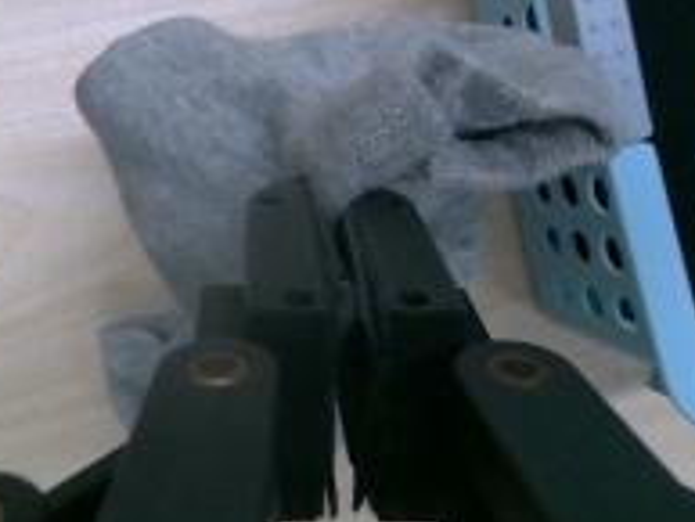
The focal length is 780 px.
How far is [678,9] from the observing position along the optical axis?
0.245 meters

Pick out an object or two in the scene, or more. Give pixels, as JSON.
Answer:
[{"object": "grey sock", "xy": [297, 135]}]

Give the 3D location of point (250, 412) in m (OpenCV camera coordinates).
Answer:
(-0.008, 0.012, 0.066)

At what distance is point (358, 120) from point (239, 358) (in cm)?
5.2

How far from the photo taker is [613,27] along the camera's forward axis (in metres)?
0.159

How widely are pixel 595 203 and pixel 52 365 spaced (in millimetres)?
151

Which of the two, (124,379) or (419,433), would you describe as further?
(124,379)

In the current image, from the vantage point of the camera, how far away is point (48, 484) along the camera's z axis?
0.721 feet

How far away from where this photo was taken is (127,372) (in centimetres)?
20.5

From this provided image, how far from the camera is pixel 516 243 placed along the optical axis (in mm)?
250

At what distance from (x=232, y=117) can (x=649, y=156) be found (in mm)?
86

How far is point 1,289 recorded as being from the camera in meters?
0.210

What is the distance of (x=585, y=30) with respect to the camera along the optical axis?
0.519 ft

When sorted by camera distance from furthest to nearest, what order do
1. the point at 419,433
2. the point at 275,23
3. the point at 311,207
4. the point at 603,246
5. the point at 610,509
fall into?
1. the point at 275,23
2. the point at 603,246
3. the point at 311,207
4. the point at 419,433
5. the point at 610,509

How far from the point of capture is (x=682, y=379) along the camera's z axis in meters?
0.172

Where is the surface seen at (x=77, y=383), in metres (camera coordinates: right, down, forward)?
(-0.077, 0.035, 0.219)

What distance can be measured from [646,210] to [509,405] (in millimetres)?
109
